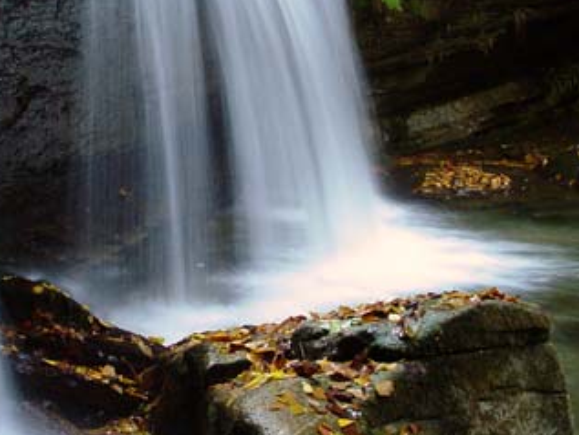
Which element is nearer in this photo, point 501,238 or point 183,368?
point 183,368

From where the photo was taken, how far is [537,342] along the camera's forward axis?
476cm

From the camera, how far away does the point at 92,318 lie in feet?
19.7

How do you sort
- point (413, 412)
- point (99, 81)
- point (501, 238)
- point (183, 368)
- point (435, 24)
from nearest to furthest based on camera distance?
1. point (413, 412)
2. point (183, 368)
3. point (99, 81)
4. point (501, 238)
5. point (435, 24)

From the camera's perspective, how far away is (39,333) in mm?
5938

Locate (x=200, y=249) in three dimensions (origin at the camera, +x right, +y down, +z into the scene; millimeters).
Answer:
(-847, 301, 8704)

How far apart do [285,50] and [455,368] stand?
19.3 ft

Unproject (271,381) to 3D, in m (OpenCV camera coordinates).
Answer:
(-0.09, 0.76, 4.40)

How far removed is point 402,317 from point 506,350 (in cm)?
51

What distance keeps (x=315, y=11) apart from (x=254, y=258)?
295cm

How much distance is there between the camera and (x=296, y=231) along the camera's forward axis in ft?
31.3

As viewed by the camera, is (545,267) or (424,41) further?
(424,41)

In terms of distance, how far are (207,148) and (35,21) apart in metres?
2.43

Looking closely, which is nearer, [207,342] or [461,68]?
[207,342]

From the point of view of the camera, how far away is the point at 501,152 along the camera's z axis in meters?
12.4

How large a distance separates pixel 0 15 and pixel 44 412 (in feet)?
10.5

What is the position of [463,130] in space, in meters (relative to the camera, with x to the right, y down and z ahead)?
(2.25, -1.14, 12.32)

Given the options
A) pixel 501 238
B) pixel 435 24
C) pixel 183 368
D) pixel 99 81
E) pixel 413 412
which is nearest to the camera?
pixel 413 412

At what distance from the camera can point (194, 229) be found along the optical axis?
8.80m

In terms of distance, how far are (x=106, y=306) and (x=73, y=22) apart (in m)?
2.41

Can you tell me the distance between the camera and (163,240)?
8.49m

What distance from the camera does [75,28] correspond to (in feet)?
24.9

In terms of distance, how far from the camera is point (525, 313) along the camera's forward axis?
472cm
